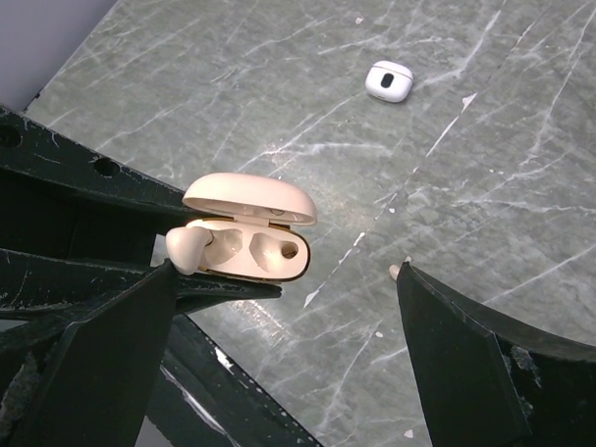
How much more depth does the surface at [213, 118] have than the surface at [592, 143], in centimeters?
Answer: 9.0
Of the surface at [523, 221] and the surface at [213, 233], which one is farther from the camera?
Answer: surface at [523, 221]
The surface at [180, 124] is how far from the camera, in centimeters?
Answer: 52.3
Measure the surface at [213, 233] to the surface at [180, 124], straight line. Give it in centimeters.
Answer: 40.8
